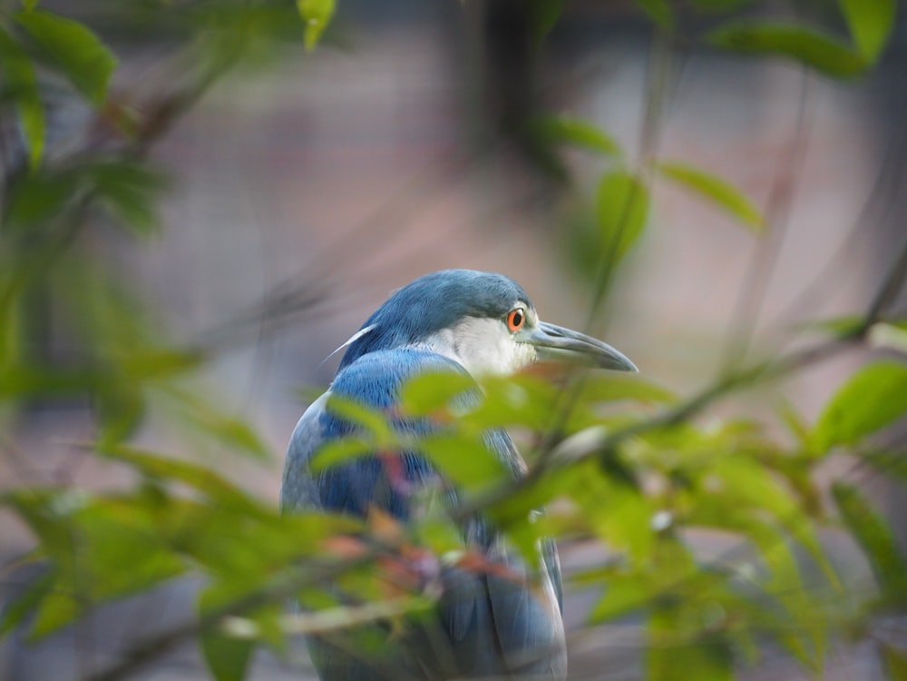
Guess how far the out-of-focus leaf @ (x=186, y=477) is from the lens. Roughly 71.6 centimeters
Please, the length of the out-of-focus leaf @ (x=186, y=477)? Roughly 7.5 centimeters
